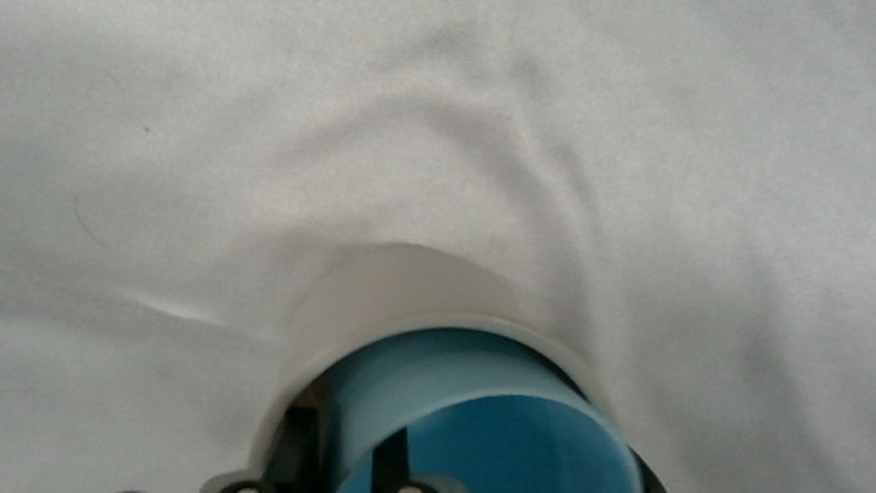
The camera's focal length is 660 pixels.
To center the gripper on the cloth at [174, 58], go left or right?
Left

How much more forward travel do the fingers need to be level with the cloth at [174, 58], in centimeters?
6 centimeters

